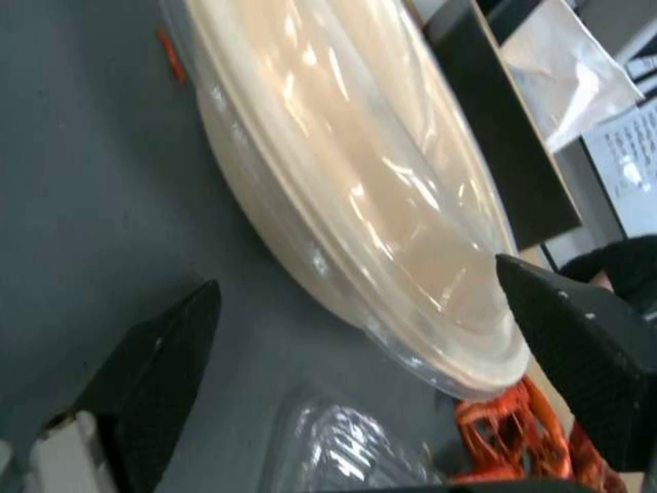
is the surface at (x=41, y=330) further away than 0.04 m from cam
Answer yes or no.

yes

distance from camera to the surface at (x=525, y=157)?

~34.4 cm

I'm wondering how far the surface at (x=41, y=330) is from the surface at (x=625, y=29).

~111.0 cm

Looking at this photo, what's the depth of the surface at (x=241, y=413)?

~12.5 cm

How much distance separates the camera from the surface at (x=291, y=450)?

~13.3 cm

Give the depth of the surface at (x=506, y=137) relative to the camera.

~33.7 cm

